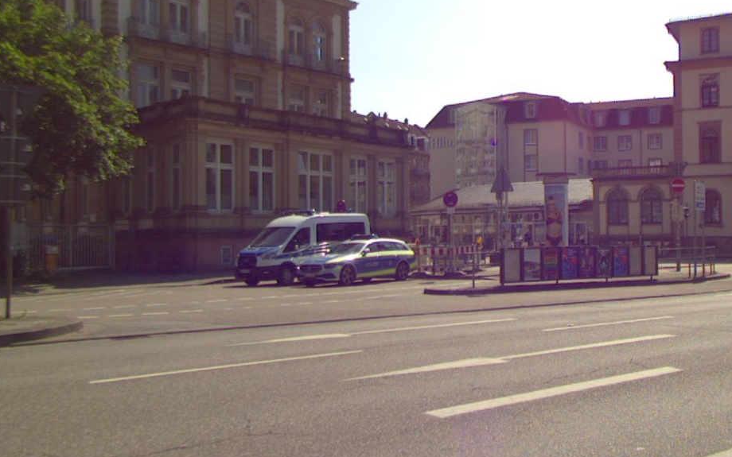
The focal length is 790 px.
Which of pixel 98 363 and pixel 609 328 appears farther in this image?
pixel 609 328

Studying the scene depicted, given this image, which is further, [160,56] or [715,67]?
[715,67]

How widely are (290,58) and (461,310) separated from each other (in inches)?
1335

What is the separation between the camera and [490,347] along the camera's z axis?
9.44 metres

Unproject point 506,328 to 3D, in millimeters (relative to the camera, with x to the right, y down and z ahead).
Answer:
(2032, 1400, 11254)

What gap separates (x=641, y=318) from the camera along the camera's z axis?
12244 mm

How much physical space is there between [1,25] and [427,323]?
70.9 ft

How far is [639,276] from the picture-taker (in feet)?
78.6

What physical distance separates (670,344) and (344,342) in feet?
13.5

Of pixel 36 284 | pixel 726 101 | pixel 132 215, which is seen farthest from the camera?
pixel 726 101

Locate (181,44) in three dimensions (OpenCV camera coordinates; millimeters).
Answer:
(-9117, -8919, 41141)

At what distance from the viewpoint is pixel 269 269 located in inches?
1068

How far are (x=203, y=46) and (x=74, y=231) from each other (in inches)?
495

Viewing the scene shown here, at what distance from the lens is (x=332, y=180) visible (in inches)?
1584

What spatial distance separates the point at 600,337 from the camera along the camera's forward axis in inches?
392

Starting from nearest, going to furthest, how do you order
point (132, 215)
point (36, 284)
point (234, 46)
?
1. point (36, 284)
2. point (132, 215)
3. point (234, 46)

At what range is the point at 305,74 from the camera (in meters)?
46.7

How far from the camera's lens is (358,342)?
410 inches

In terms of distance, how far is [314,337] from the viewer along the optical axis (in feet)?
36.3

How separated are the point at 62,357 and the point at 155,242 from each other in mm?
26227

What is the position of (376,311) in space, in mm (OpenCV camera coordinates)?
(217, 1466, 14479)

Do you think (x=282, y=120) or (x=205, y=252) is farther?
(x=282, y=120)

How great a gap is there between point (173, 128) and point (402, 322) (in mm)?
24071
